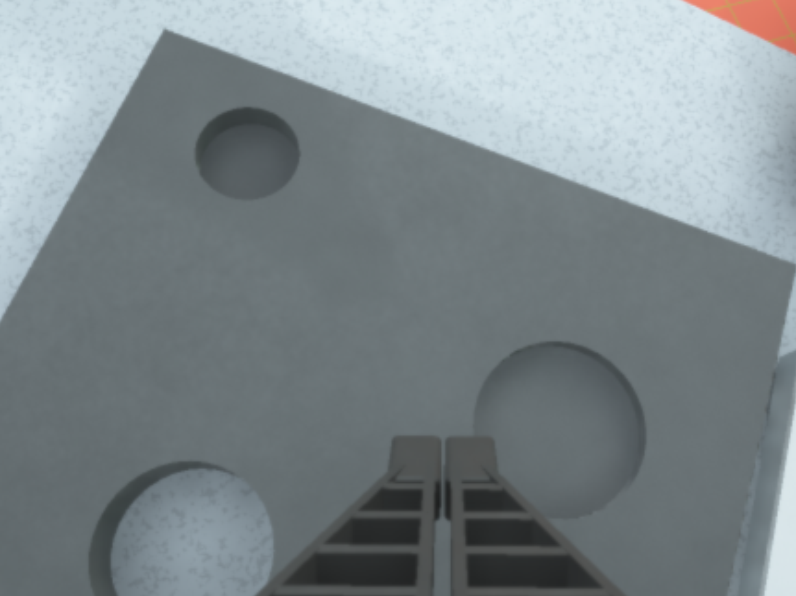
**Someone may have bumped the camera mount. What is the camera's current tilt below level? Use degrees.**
73 degrees.

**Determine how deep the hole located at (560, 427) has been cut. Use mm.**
5 millimetres.

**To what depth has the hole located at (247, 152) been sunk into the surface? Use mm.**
9 millimetres.

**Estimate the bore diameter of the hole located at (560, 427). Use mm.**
42 millimetres.

